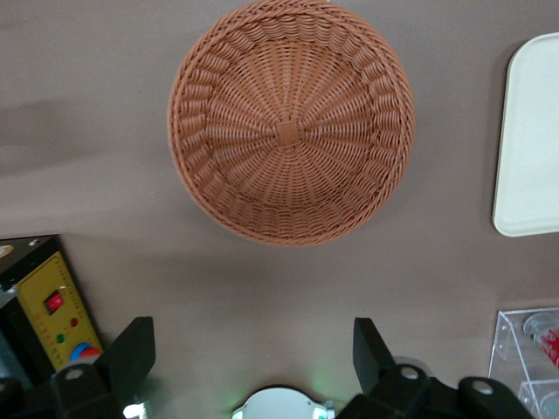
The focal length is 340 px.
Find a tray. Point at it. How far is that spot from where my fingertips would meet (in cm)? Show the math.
Where the fingertips would meet: at (256, 322), depth ~ 16.3 cm
Tray: at (533, 157), depth ~ 45.7 cm
Forward = object depth - fingertip depth = 45.7 - 16.3 = 29.4 cm
Right of the fingertips ~ 35.3 cm
Down from the fingertips ~ -12.9 cm
Straight-line distance = sqrt(forward**2 + right**2 + down**2) = sqrt(29.4**2 + 35.3**2 + (-12.9)**2) = 47.7 cm
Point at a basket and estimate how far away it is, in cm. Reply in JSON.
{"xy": [292, 122], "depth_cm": 43.9}
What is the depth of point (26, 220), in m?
0.522
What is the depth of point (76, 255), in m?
0.545
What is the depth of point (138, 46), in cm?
41.9
